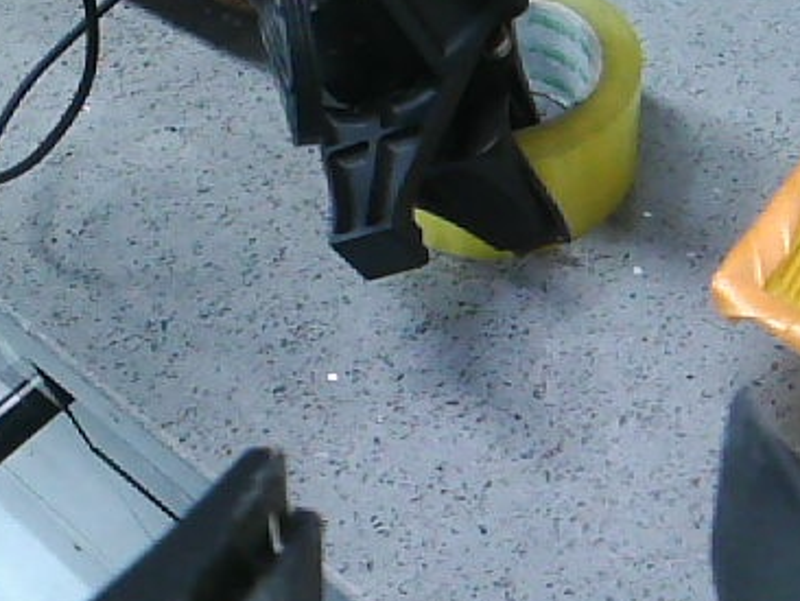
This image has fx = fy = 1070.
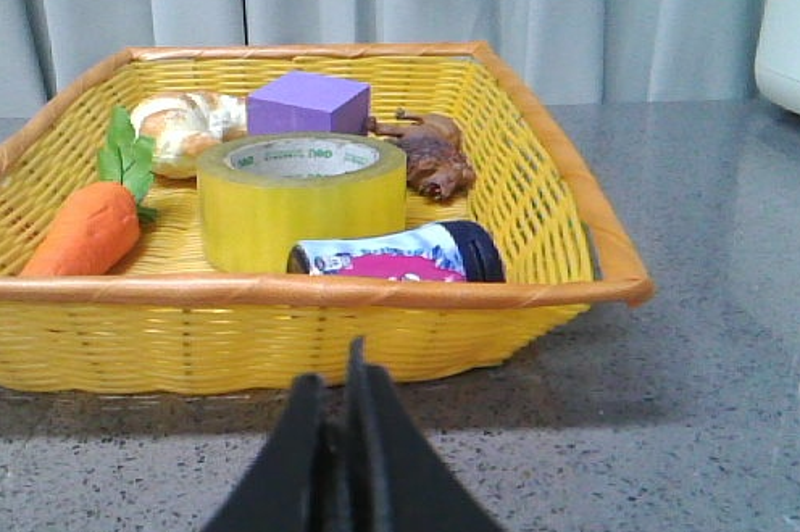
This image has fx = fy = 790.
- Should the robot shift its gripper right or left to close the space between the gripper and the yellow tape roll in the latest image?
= left
